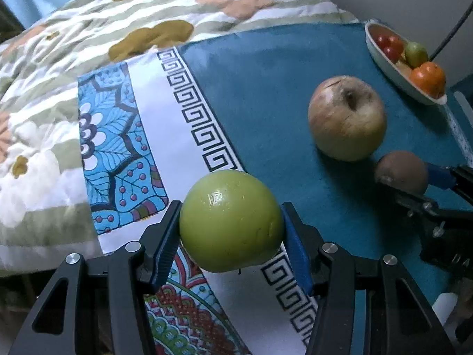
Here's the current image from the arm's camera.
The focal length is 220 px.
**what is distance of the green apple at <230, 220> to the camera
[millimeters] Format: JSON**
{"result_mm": 86}

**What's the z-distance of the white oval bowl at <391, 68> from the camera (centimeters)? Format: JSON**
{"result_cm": 23.1}

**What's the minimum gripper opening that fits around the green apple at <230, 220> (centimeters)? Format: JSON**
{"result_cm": 4.9}

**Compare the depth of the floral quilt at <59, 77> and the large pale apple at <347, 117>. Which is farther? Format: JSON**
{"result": "floral quilt"}

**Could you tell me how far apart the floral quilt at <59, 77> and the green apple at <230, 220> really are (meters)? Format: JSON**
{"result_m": 0.666}

